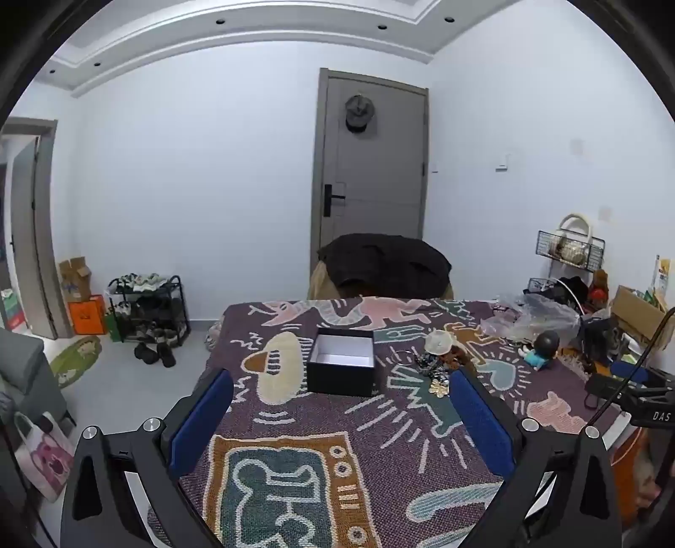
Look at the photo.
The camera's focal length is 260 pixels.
Please report the distance between the lens and the surface at (409,87). Measure in metres. Tell me briefly.
Depth: 1.524m.
Report the depth value at the surface at (405,361). Measure in metres. Tell me briefly.
Roughly 0.485m from the viewpoint.
From the camera's point of view, how much farther is the surface at (498,168) than the surface at (500,406)? Measure in metres. Tell me briefly.
About 1.007m.
Checking: how far is the surface at (223,482) from my camera right now? Measure in metres. Tell me briefly.
Close to 0.215m.
Distance of the surface at (390,175) from the lens? Measure in metres. Tell me briefly.
About 1.791m from the camera.
Less than 3m from the camera: is that where the surface at (144,330) is?
yes
Kindly provide the distance between the surface at (500,406) and the surface at (498,168). Measure in metres. Tell me briefly.
My estimate is 1.459m.
